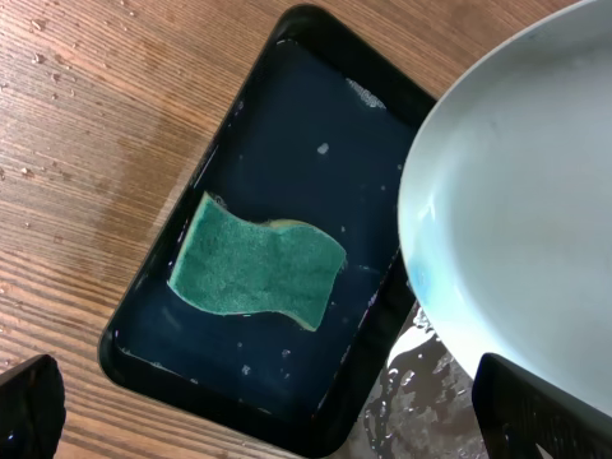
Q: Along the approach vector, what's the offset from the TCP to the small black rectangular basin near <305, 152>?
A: Approximately 23 centimeters.
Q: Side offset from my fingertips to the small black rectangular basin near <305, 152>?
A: 3 centimeters to the right.
